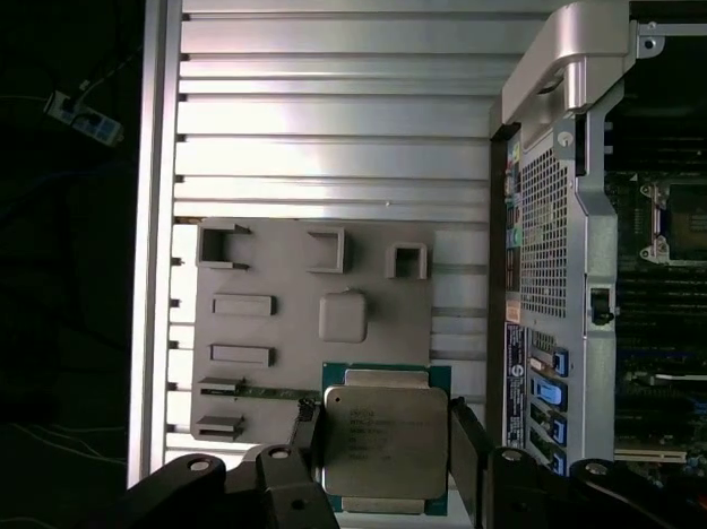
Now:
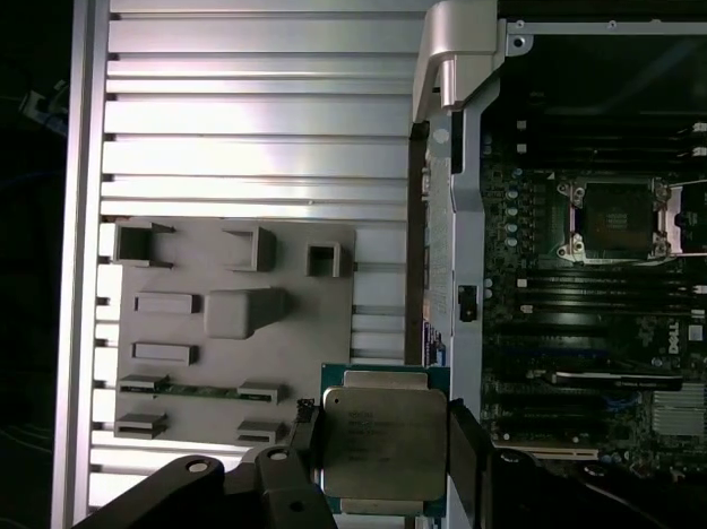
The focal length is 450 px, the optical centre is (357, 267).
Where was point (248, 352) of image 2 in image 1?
[328, 354]
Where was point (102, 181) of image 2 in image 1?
[175, 182]
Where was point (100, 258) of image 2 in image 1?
[173, 259]
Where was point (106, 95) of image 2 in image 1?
[178, 96]
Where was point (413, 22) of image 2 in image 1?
[493, 22]
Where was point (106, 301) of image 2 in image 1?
[178, 303]
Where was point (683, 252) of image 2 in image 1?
out of view
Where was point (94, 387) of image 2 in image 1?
[168, 389]
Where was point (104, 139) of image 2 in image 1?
[176, 140]
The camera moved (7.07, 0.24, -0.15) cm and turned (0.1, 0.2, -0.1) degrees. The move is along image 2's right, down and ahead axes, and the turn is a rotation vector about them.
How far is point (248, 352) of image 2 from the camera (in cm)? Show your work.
Same point in image 1: (328, 354)
Lens distortion: small
With the camera's turn undone = (328, 354) rotated by (-0.1, -0.2, 0.1) degrees = (326, 355)
Shift in x = 326 - 248 = 78 px
Pixels from centre = 326 - 357 = -31 px
Depth = (focal length · move right - pixels from centre · move ahead) / shift = (450 · 7.07 - (-31) · (-0.15)) / 78 = (3181.5 - 4.65) / 78 = 3176.85 / 78 = 40.7 cm
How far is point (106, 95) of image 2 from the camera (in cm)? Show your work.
Same point in image 1: (178, 96)
Lens distortion: small
With the camera's turn undone = (178, 96) rotated by (-0.1, -0.2, 0.1) degrees = (177, 96)
Shift in x = 177 - 106 = 71 px
Pixels from centre = 177 - 357 = -180 px
Depth = (focal length · move right - pixels from centre · move ahead) / shift = (450 · 7.07 - (-180) · (-0.15)) / 71 = (3181.5 - 27) / 71 = 3154.5 / 71 = 44.4 cm
